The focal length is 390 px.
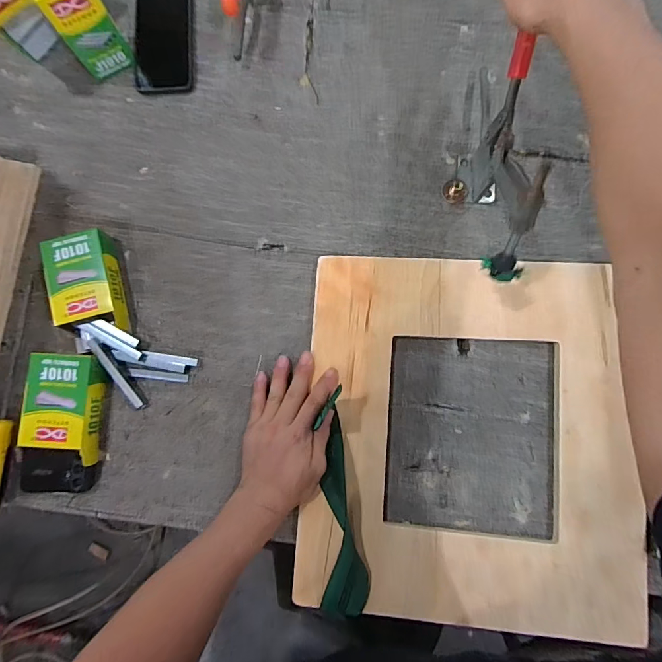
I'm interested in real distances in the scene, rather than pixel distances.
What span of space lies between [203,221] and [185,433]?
276 millimetres

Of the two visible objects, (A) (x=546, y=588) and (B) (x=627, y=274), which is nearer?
(B) (x=627, y=274)

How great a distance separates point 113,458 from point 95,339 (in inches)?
5.88

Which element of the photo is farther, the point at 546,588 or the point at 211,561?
the point at 546,588

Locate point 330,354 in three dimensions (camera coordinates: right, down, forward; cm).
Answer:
(-0.1, 2.9, 48.6)

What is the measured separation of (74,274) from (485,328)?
51.4cm

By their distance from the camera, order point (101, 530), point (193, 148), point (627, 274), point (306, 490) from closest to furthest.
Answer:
1. point (627, 274)
2. point (306, 490)
3. point (193, 148)
4. point (101, 530)

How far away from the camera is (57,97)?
0.546 metres

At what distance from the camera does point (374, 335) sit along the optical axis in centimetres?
48.8

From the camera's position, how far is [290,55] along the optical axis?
0.550 meters

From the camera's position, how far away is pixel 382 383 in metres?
0.482

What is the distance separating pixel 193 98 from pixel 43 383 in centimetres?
42.0

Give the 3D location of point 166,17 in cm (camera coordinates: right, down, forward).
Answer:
(-23.1, -44.1, 55.3)

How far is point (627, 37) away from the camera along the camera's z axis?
0.895ft

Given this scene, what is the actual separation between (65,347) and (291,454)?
1.060ft

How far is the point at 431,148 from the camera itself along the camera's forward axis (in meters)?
0.533

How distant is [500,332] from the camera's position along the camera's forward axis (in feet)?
1.600

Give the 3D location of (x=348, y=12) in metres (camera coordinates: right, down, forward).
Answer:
(0.025, -0.449, 0.555)

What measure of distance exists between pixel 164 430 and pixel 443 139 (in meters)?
0.529

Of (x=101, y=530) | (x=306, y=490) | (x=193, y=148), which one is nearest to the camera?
(x=306, y=490)

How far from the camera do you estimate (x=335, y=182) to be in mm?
533

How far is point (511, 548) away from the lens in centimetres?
45.9
